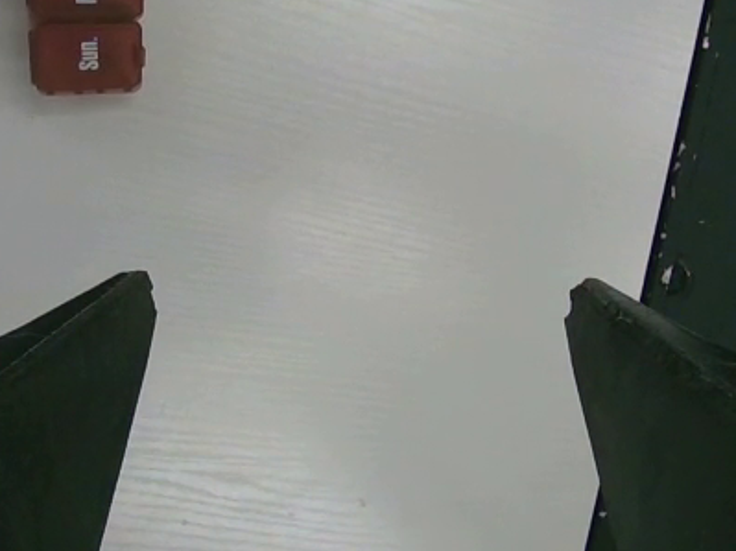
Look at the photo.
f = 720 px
Is the pill box at (76,58)'s width bigger than 2 in? (yes/no)
No
How far does the camera sit from the pill box at (76,58)? Tell me briefly.
Roughly 10.4 in.
